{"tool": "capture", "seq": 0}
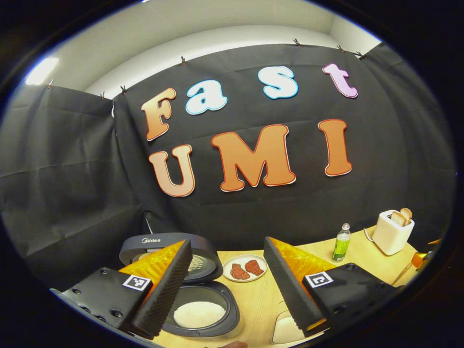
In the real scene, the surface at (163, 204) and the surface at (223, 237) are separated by 20 inches, point to point.
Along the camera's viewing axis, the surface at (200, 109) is 30 inches out.
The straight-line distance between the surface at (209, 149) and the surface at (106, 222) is 30 inches.
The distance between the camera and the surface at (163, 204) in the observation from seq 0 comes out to 40 inches.
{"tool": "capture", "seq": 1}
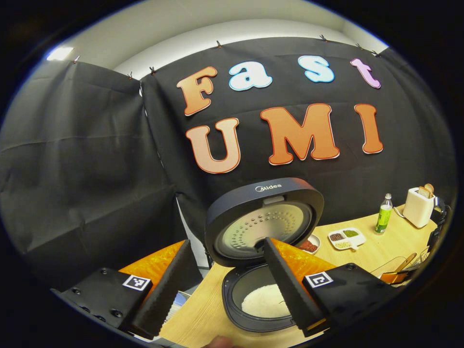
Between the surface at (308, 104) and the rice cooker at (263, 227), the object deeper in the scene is the surface at (308, 104).
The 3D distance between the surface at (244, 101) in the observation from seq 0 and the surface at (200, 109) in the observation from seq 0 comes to 9 inches.
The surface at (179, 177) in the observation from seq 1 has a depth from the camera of 39 inches.
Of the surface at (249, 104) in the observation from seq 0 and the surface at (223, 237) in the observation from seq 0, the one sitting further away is the surface at (223, 237) in the observation from seq 0.
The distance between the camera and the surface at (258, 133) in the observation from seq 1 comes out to 29 inches.
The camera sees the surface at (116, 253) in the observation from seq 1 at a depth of 17 inches.
